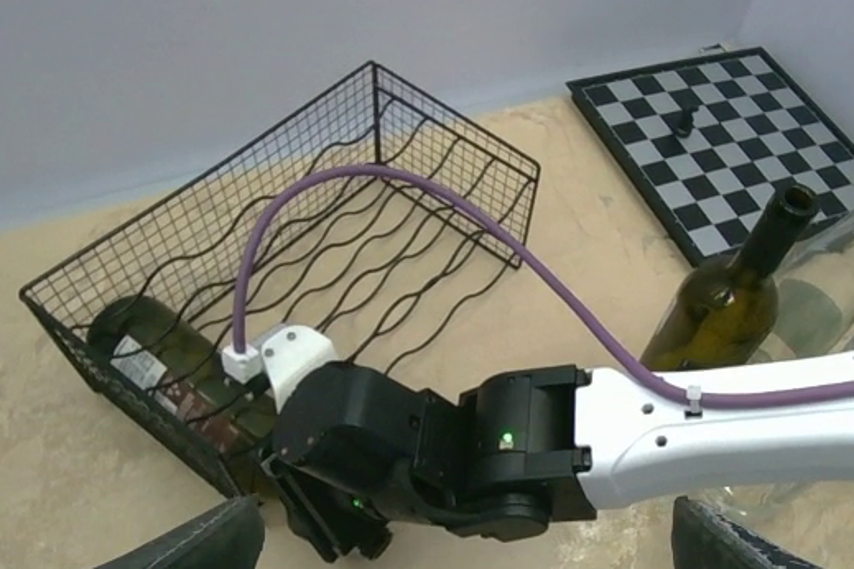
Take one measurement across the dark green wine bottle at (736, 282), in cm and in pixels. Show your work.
True size ≈ 6.0 cm
Edge pixels: (702, 264), (778, 305)
Apparent size = √((778 − 702)² + (305 − 264)²) = 86 px
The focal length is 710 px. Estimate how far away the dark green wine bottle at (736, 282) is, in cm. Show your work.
Depth = focal length × true size ÷ apparent size = 710 × 6.0 ÷ 86 = 49.5 cm
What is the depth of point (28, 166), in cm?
68.3
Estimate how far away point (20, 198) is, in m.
0.700
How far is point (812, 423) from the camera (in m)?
0.326
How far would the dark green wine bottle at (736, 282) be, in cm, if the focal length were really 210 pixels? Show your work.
Depth = focal length × true size ÷ apparent size = 210 × 6.0 ÷ 86 = 14.7 cm
